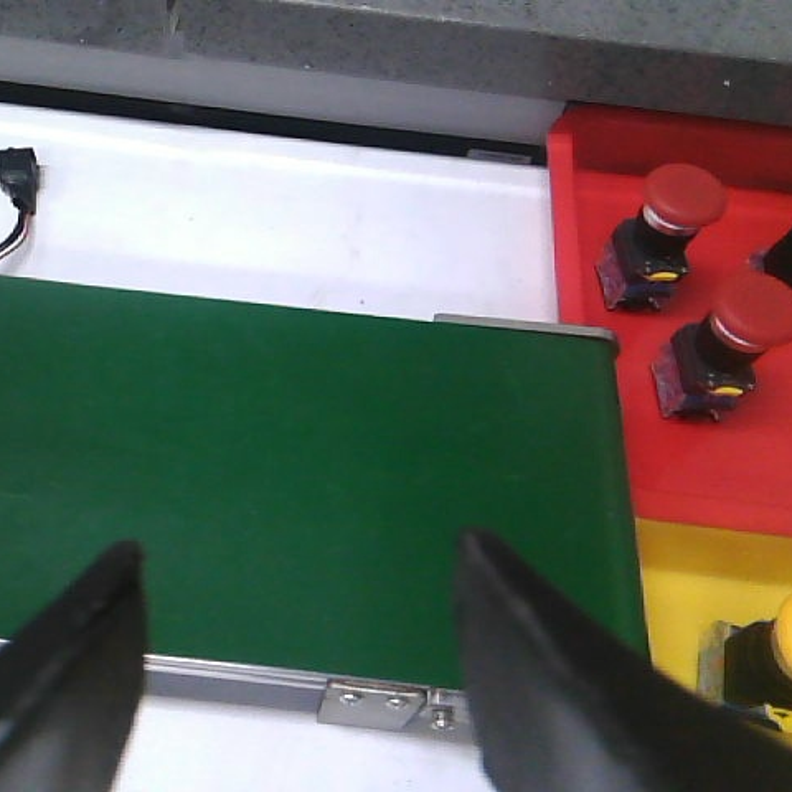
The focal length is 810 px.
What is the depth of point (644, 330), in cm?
42.5
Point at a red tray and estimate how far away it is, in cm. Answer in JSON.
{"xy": [749, 471], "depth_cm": 38.6}
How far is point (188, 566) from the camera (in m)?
0.285
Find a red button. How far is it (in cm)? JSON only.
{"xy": [683, 193], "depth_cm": 37.4}
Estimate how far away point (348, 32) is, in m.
0.417
